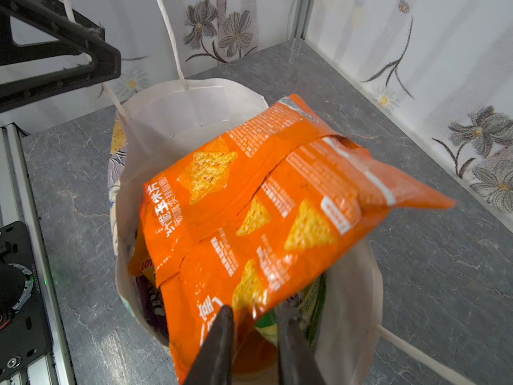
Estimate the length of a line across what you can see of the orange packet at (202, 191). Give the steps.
True size ≈ 12.9 cm
Opposite edges: (146, 240), (305, 103)
Apparent size = sqrt((305 - 146)^2 + (240 - 103)^2) = 210 px
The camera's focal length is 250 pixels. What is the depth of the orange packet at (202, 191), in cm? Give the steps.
Distance = focal length * true size / apparent size = 250 * 12.9 / 210 = 15.4 cm
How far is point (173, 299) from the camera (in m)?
0.127
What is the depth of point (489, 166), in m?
0.489
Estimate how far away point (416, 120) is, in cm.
57.2
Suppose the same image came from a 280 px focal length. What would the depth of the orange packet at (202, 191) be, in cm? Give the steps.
Distance = focal length * true size / apparent size = 280 * 12.9 / 210 = 17.2 cm
